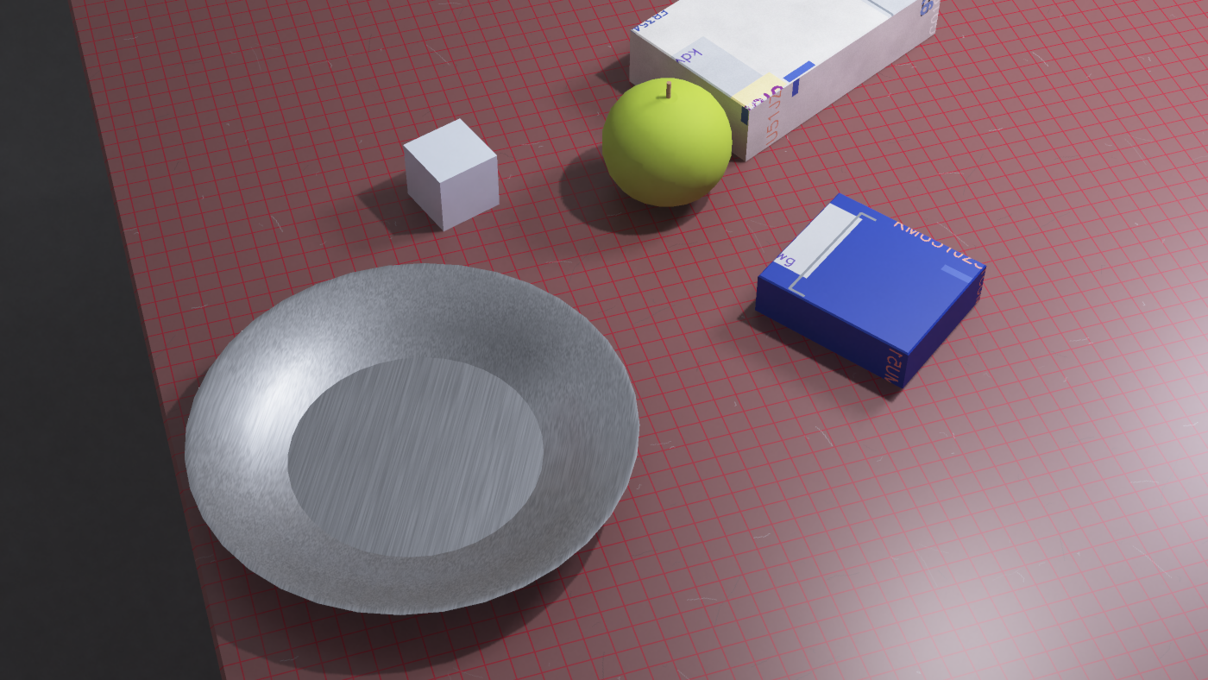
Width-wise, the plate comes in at 218 millimetres.
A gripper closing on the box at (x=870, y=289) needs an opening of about 95 millimetres.
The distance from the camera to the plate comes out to 1010 millimetres.
